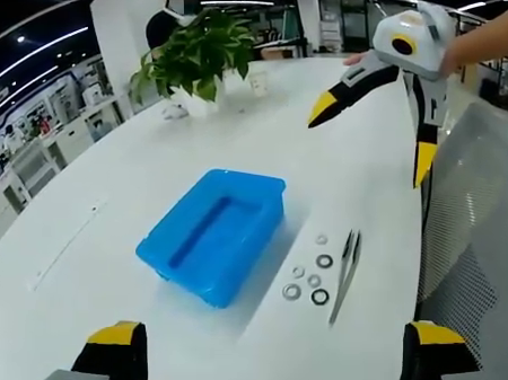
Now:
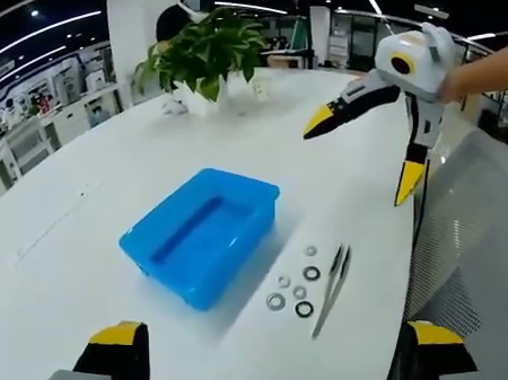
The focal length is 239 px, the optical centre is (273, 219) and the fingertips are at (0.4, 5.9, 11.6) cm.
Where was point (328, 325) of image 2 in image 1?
[343, 310]
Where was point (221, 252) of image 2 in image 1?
[235, 249]
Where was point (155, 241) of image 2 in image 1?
[171, 246]
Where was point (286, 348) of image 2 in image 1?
[303, 337]
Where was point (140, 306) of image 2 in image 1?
[158, 310]
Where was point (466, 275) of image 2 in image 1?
[479, 251]
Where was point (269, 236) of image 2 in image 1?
[279, 229]
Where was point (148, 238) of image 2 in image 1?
[164, 244]
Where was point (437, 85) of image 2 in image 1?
[439, 62]
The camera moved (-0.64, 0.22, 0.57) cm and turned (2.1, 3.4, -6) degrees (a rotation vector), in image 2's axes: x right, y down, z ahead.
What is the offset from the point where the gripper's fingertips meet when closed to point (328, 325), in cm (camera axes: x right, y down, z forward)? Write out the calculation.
Same point in image 1: (343, 310)
Lens distortion: too large to triangulate
Depth by eye ≈ 21.1 cm
Right of the camera ≈ 5.3 cm
Down from the camera ≈ 10.2 cm
From the fingertips = (right, down, depth) - fingertips = (5.3, 10.2, 21.1) - (0.4, 5.9, 11.6) = (4.9, 4.3, 9.5) cm
Would closing now pinch that exact spot? no
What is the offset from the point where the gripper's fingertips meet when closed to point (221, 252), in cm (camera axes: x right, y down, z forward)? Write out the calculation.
Same point in image 1: (235, 249)
Lens distortion: small
With the camera's turn undone = (235, 249) rotated by (-2.1, -3.4, 6) degrees = (217, 253)
Shift in x = 217 - 221 = -4 px, too small to triangulate
Depth by eye ≈ 21.5 cm
Right of the camera = (x - centre x) · depth / focal length = (221 - 273) · 21.5 / 239 = -4.7 cm
Down from the camera = (y - centre y) · depth / focal length = (252 - 219) · 21.5 / 239 = 3.0 cm
From the fingertips = (right, down, depth) - fingertips = (-4.7, 3.0, 21.5) - (0.4, 5.9, 11.6) = (-5.1, -2.9, 9.9) cm
Would closing now pinch that exact spot? no
